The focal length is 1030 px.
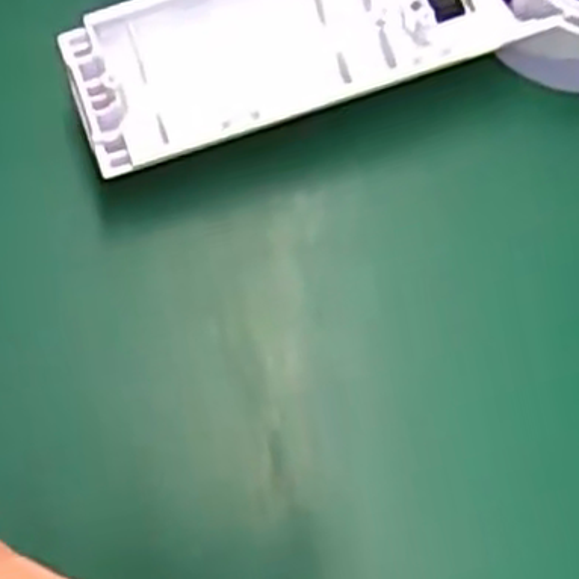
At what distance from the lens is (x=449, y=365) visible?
348 millimetres

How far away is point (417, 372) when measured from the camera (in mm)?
349

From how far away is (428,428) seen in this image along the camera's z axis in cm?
35.7

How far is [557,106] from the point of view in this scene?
305 millimetres

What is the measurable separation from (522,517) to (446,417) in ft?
0.150

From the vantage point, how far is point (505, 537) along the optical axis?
36.4 cm

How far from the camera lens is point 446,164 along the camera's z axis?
1.029ft

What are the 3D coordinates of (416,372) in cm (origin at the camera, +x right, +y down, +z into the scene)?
(4.2, 2.8, 34.9)

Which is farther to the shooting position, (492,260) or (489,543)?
(489,543)

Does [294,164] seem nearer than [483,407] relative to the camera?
Yes

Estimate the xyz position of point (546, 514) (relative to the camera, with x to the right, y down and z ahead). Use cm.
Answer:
(8.9, 7.9, 36.0)

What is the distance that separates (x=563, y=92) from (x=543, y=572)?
16.6 centimetres

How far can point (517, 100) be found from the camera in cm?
30.4

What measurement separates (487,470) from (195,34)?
0.586ft

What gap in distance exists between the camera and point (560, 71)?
11.40 inches

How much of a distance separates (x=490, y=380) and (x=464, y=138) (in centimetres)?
8.5

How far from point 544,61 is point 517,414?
0.123 metres

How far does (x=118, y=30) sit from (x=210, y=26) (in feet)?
0.090

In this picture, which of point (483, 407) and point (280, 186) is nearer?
point (280, 186)

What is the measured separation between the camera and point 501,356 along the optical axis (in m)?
0.345

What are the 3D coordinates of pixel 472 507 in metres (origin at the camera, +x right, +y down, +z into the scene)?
(0.064, 0.077, 0.363)
